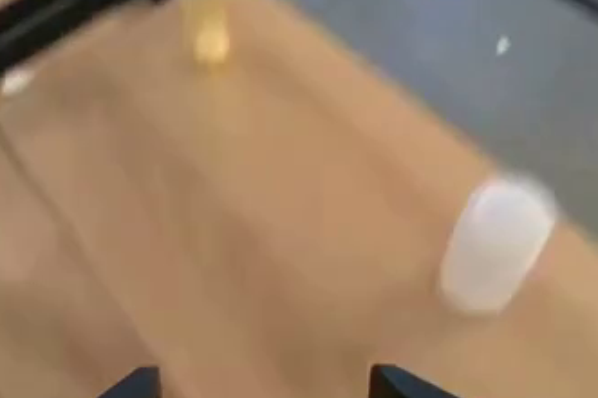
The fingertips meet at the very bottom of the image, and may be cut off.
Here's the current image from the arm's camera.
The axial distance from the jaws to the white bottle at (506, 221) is 4.7 inches.
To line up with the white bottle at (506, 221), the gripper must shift right.
